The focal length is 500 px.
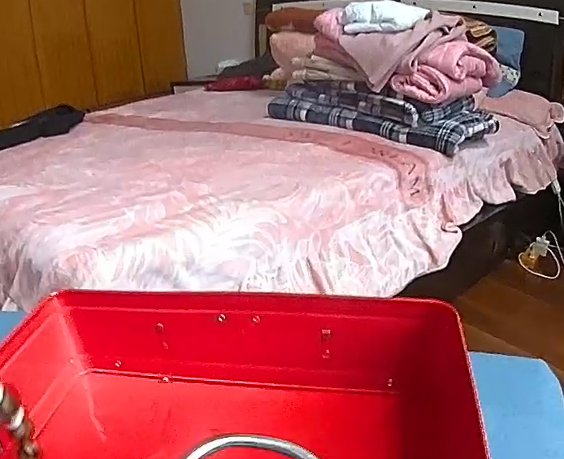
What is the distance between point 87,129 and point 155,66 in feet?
6.735

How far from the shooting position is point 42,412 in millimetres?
270

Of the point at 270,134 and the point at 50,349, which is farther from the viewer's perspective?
the point at 270,134

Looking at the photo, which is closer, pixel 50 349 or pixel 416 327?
pixel 416 327

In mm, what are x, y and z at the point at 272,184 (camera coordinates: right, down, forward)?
(-16, -81, 892)

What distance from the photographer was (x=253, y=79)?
7.786ft

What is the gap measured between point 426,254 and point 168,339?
863mm

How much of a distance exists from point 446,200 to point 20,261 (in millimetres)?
934

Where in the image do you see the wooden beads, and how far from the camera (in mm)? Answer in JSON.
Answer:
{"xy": [2, 451], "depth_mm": 220}

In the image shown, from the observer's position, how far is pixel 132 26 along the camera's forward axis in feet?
10.757

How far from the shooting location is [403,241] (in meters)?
1.029

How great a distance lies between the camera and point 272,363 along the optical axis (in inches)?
11.50

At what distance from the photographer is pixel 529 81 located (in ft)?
6.257

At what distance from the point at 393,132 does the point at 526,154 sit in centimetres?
61.5

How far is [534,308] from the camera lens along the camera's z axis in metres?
1.336

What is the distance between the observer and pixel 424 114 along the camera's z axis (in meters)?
1.186

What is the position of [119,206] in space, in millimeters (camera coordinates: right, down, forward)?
(-261, -45, 790)

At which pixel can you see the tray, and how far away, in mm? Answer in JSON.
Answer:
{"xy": [408, 337], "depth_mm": 268}

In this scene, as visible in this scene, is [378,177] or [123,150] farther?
[123,150]
